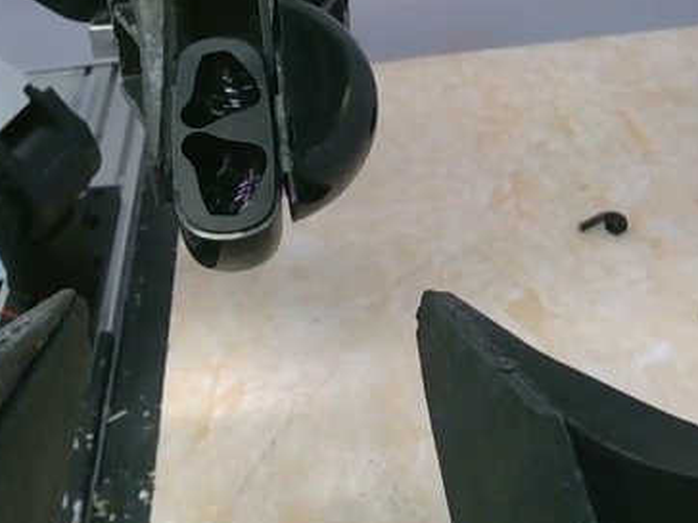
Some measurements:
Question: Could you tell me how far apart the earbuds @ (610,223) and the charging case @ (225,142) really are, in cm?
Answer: 46.8 centimetres

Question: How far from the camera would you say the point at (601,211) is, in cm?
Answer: 57.2 centimetres

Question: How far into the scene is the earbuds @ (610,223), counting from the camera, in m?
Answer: 0.557 metres

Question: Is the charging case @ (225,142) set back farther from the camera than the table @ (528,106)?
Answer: no

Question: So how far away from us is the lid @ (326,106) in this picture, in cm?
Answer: 12.9 centimetres

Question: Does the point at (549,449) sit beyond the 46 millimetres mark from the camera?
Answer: yes

